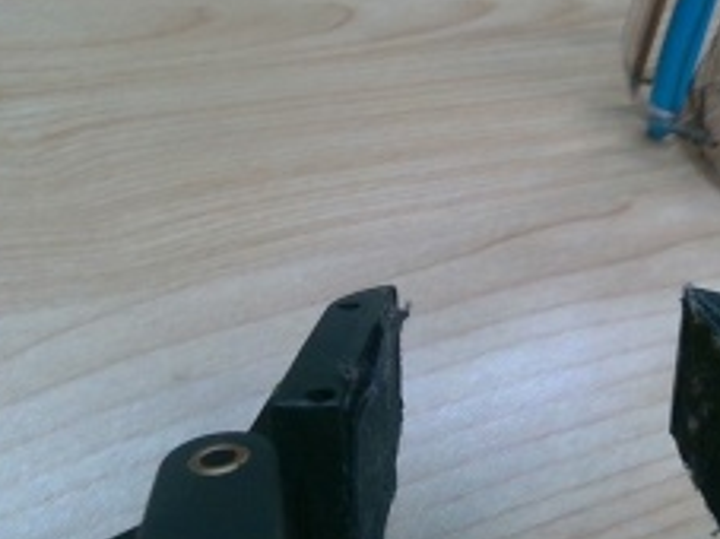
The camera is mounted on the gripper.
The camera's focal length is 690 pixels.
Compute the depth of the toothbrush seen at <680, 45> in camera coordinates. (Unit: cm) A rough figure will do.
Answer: I'd say 18 centimetres.
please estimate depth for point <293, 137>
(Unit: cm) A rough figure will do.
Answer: That's 18 centimetres.
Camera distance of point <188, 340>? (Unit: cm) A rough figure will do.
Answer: I'd estimate 14 centimetres.
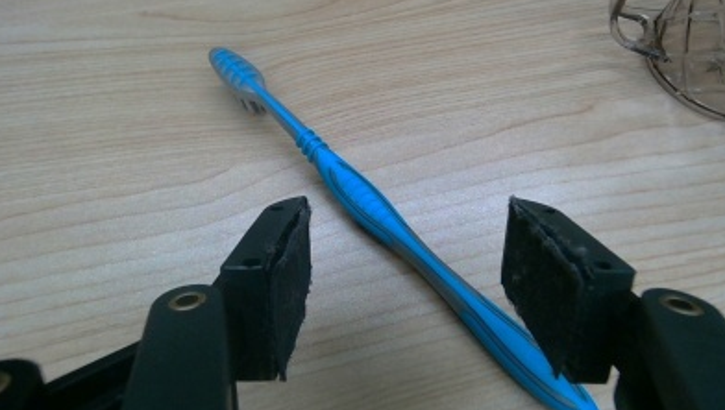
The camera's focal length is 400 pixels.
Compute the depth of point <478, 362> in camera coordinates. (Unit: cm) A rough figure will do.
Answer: I'd say 13 centimetres.
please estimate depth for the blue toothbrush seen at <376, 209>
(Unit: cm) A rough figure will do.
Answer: That's 14 centimetres.
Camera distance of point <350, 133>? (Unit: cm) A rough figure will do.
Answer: I'd estimate 16 centimetres.
